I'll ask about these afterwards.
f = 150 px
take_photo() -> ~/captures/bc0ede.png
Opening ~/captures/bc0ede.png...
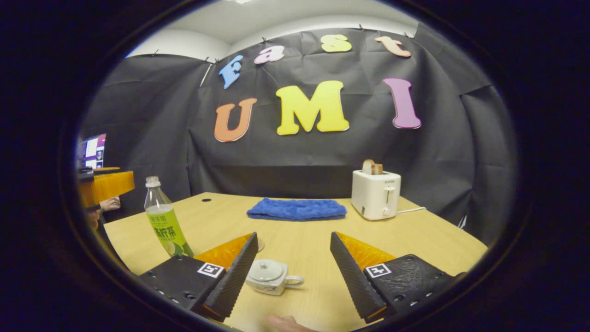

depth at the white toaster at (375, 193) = 37.6 centimetres
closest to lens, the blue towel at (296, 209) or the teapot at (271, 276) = the teapot
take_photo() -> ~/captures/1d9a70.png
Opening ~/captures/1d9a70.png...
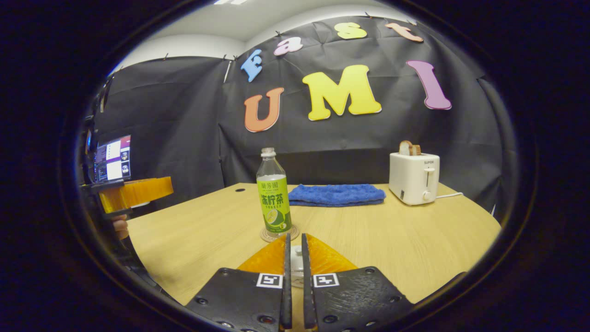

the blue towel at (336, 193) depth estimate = 48.2 centimetres
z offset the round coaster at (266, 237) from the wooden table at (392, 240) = 7.3 centimetres
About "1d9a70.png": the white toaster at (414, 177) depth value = 30.2 centimetres
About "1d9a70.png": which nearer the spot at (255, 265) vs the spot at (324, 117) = the spot at (255, 265)
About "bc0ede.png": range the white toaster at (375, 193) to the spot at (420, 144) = 39.3 centimetres
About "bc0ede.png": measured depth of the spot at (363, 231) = 34.0 centimetres
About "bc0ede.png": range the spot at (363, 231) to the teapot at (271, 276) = 29.7 centimetres
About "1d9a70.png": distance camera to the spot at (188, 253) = 19.9 centimetres
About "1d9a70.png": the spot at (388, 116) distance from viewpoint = 47.9 centimetres
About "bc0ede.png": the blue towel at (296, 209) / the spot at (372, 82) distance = 75.1 centimetres
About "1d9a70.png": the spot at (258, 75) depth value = 82.9 centimetres
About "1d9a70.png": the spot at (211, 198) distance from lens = 61.2 centimetres
